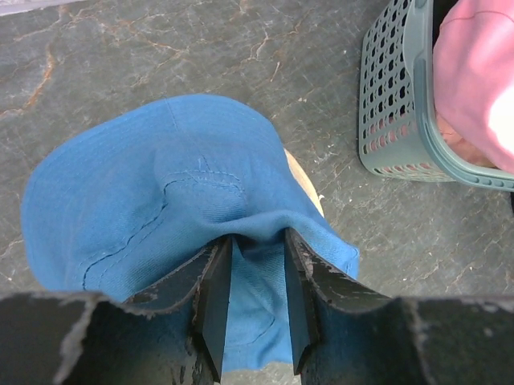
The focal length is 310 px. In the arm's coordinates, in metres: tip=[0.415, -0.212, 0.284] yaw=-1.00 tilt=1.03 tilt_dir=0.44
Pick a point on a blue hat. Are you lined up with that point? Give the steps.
Blue hat: at (185, 172)
Spot straight below the gripper: (256, 232)
Gap right in the picture ≈ -0.034 m
Gap up in the picture ≈ 0.030 m
Picture right, in the arm's axes = (cos(yaw), sin(yaw)) = (cos(-1.00), sin(-1.00)) = (0.540, -0.841)
Picture up, in the arm's axes = (-sin(yaw), cos(yaw)) = (0.841, 0.540)
Move = gap right × picture right + gap up × picture up = -0.034 × (0.540, -0.841) + 0.030 × (0.841, 0.540) = (0.007, 0.045) m
Target = tip + move = (0.415, -0.212) + (0.007, 0.045) = (0.422, -0.167) m
Distance to move = √(0.007² + 0.045²) = 0.046 m
Lined up (within 0.02 m)? 0.046 ≥ 0.02, so no
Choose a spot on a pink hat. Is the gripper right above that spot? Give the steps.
Pink hat: at (474, 50)
Spot straight below the gripper: (256, 232)
Gap right in the picture ≈ 0.188 m
Gap up in the picture ≈ 0.144 m
Picture right, in the arm's axes = (cos(yaw), sin(yaw)) = (cos(-1.00), sin(-1.00)) = (0.540, -0.841)
Picture up, in the arm's axes = (-sin(yaw), cos(yaw)) = (0.841, 0.540)
Move = gap right × picture right + gap up × picture up = 0.188 × (0.540, -0.841) + 0.144 × (0.841, 0.540) = (0.223, -0.080) m
Target = tip + move = (0.415, -0.212) + (0.223, -0.080) = (0.638, -0.292) m
Distance to move = √(0.223² + (-0.080)²) = 0.237 m
Lined up (within 0.02 m)? 0.237 ≥ 0.02, so no
